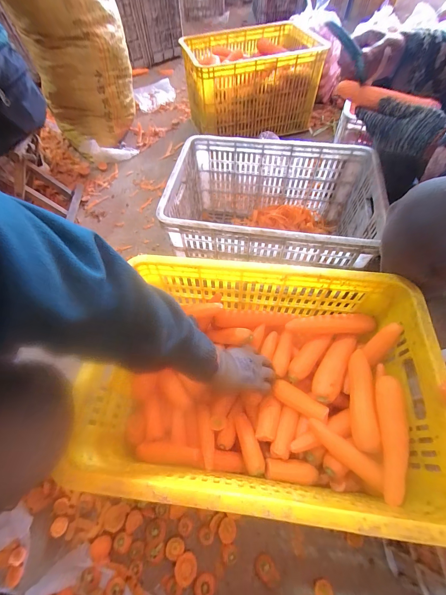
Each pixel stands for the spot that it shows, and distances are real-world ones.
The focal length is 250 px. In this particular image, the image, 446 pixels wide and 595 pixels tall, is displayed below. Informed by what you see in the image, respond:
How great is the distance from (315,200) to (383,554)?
91.6 cm

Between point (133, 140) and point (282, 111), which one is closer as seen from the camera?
point (282, 111)

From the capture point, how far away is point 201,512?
0.51m

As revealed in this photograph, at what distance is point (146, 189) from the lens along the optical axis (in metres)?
1.08

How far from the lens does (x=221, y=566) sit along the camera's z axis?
48.5 cm

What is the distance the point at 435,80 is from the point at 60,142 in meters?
1.63

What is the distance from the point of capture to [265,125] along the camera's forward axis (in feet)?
3.98

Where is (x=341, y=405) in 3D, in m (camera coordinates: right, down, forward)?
(0.237, 0.217, 0.508)

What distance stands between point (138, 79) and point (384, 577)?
2.68m

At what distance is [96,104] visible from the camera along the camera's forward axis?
3.864 feet

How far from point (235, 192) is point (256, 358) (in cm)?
64.1

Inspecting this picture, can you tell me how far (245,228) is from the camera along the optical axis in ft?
1.83

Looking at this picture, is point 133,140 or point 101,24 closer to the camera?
point 101,24

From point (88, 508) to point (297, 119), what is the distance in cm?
159.0

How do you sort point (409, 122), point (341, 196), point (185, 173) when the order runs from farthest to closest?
point (341, 196)
point (185, 173)
point (409, 122)

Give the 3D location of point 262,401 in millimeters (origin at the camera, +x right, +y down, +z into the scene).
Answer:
(78, 209, 507)

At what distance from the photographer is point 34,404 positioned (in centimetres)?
23.4

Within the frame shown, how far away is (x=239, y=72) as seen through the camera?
1026 mm

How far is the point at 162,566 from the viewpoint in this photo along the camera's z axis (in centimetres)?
47.6

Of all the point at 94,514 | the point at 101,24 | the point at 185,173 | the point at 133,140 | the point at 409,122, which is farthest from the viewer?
the point at 133,140

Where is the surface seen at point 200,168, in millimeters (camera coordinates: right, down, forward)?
(-76, -430, 842)

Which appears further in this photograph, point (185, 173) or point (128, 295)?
point (185, 173)

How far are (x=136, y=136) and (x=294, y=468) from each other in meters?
1.60
